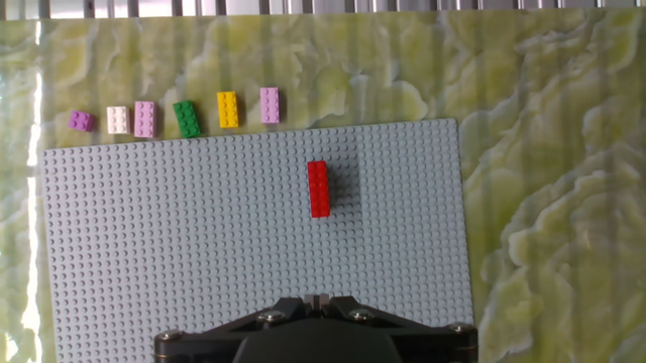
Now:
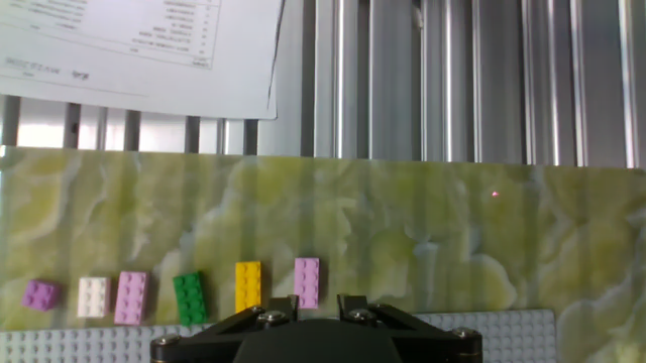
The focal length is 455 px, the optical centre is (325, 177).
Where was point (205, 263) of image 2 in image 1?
[195, 96]
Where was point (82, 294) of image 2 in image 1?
[109, 118]
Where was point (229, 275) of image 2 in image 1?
[214, 104]
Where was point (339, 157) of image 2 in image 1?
[289, 13]
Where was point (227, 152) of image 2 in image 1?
[204, 14]
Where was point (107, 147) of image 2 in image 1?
[116, 15]
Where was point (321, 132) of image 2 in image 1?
out of view
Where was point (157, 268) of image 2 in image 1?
[162, 101]
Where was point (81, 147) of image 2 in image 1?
[97, 17]
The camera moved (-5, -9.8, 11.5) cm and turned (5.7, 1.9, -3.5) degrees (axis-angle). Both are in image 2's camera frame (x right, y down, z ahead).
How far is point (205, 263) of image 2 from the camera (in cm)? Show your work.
Same point in image 1: (195, 96)
Lens distortion: small
Without the rotation = (195, 96) rotated by (-5.7, -1.9, 3.5) degrees = (184, 133)
Disparity in y = 133 - 263 = -130 px
Pixels from centre = 133 - 177 = -44 px
Depth = (focal length · move down - pixels from centre · move ahead) / disparity = (455 · (-9.8) - (-44) · 11.5) / (-130) = (-4459 - (-506)) / (-130) = -3953 / (-130) = 30.4 cm
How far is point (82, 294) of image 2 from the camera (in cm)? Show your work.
Same point in image 1: (109, 118)
Lens distortion: small
Without the rotation = (109, 118) rotated by (-5.7, -1.9, 3.5) degrees = (95, 149)
Disparity in y = 149 - 294 = -145 px
Pixels from centre = 149 - 177 = -28 px
Depth = (focal length · move down - pixels from centre · move ahead) / disparity = (455 · (-9.8) - (-28) · 11.5) / (-145) = (-4459 - (-322)) / (-145) = -4137 / (-145) = 28.5 cm
